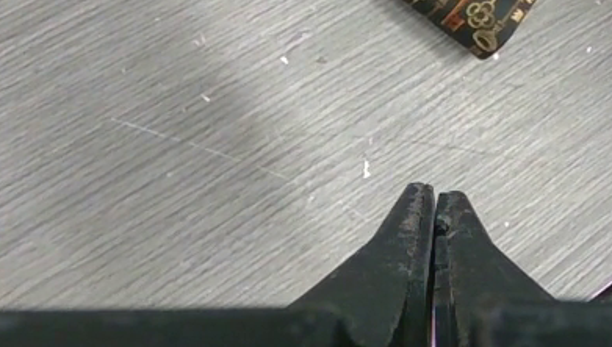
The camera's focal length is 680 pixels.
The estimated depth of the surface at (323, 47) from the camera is 11.2 inches.
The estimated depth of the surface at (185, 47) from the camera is 10.9 inches.
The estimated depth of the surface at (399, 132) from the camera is 11.5 inches.
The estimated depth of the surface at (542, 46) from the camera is 11.7 inches.
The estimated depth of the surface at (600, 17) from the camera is 11.9 inches.
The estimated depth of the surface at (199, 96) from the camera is 11.0 inches.
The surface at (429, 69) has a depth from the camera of 11.5 inches.
